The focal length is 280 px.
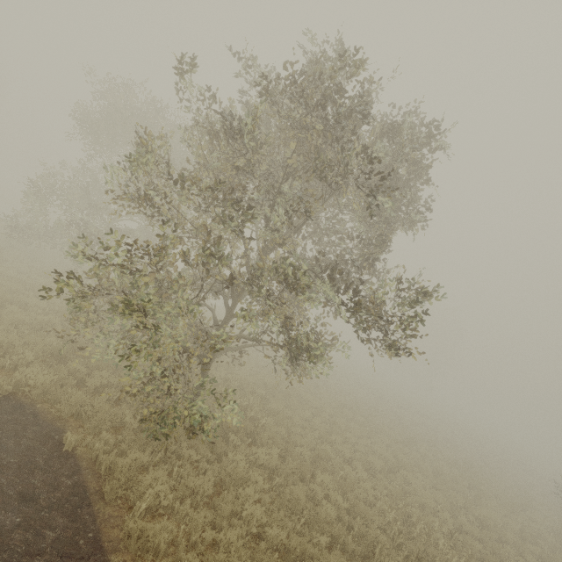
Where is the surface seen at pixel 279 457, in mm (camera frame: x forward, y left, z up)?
(9086, 43, -5693)

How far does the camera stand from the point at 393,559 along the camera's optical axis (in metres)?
6.88

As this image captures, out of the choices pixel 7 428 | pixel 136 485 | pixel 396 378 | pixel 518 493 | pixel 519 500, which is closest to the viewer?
pixel 136 485

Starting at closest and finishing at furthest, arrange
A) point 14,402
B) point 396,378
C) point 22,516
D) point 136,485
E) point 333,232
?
point 22,516 < point 136,485 < point 14,402 < point 333,232 < point 396,378

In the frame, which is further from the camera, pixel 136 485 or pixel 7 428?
pixel 7 428

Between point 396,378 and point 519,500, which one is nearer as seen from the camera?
point 519,500

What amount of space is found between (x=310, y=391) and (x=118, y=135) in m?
19.3

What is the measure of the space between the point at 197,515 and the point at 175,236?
5.65 m

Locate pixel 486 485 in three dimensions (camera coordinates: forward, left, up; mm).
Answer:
(16219, -11835, -11784)

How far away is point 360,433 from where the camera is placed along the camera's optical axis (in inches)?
565

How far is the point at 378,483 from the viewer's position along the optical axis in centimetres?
1038

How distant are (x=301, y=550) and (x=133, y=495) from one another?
11.8 ft

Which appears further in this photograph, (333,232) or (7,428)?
(333,232)

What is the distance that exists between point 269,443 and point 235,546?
4037 mm

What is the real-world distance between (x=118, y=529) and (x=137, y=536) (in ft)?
1.24

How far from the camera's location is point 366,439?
47.3ft

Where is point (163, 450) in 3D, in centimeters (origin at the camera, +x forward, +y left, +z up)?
(626, 261, -379)

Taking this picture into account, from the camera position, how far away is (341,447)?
38.0 feet

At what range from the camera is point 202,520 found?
18.1 ft
